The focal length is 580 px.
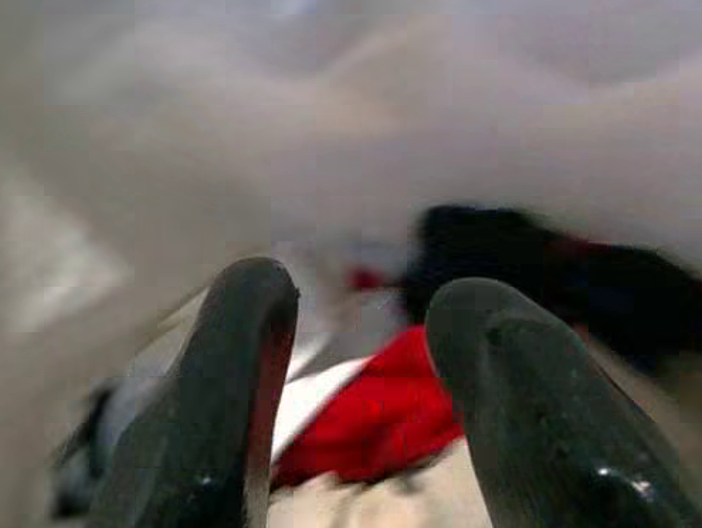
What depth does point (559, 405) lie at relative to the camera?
0.213 feet

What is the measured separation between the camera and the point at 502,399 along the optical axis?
0.072 meters

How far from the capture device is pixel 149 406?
0.063 metres

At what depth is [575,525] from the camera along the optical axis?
62 millimetres

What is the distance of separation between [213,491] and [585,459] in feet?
0.122

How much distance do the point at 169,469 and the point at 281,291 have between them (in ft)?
0.124

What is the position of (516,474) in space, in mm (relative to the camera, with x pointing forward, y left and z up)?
(71, -20, -25)

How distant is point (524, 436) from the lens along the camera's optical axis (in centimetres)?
6.8

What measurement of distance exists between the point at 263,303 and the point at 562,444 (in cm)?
4.2

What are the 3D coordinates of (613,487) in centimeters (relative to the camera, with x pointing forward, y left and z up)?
(5.8, -2.6, -2.2)

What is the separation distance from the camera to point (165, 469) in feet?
0.182

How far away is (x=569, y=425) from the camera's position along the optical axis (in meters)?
0.063

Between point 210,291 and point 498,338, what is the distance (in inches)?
1.68

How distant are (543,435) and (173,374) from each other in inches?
1.67

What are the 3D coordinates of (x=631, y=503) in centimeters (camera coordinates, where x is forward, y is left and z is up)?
(5.7, -2.7, -2.3)

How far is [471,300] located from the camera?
88mm

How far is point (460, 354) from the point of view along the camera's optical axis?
0.084m
